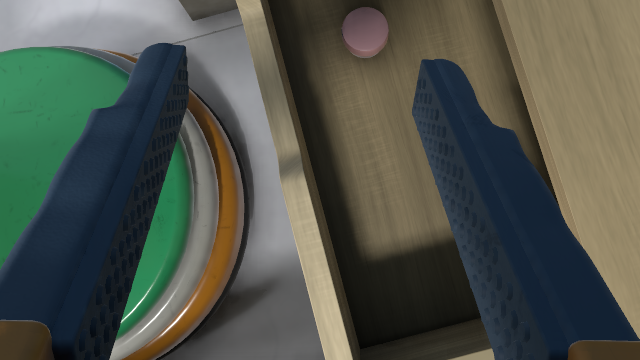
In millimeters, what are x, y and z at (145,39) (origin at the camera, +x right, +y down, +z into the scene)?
(-253, -204, 866)

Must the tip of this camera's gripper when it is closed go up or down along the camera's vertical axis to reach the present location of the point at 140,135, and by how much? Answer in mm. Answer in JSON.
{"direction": "down", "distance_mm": 19}

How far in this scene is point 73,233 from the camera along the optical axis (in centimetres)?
9.3

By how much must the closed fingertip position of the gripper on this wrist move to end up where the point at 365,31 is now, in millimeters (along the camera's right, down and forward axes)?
(44, -100, 348)

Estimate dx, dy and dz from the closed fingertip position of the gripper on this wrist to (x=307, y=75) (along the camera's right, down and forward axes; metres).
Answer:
(-0.007, -0.067, 0.375)

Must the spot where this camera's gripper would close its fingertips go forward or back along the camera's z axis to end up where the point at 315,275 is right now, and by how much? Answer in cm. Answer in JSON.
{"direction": "forward", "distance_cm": 19.5}

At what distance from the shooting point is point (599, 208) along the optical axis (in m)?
0.336

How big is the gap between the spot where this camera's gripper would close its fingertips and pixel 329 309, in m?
0.219

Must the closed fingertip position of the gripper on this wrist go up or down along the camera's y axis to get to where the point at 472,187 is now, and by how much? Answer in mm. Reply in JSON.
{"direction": "down", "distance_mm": 29}

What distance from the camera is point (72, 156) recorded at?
0.111m

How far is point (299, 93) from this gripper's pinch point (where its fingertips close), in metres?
0.377

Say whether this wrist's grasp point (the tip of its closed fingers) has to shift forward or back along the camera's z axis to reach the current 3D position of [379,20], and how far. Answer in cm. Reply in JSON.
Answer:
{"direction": "forward", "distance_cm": 34.9}

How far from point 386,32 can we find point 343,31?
37 mm

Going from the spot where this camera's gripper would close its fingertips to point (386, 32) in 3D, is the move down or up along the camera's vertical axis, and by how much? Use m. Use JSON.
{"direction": "up", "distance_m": 0.099}

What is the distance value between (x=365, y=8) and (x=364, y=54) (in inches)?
1.55

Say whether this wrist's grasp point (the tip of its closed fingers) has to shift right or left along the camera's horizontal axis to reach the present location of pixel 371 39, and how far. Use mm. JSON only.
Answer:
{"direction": "right", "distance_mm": 49}

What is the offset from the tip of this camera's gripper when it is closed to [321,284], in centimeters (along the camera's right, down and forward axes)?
(0.5, 9.1, 19.4)

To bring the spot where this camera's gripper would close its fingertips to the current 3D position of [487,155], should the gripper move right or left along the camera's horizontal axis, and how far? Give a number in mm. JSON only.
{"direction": "right", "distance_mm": 39}

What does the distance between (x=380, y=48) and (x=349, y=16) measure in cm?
3.8

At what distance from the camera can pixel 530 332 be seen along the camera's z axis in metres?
0.088
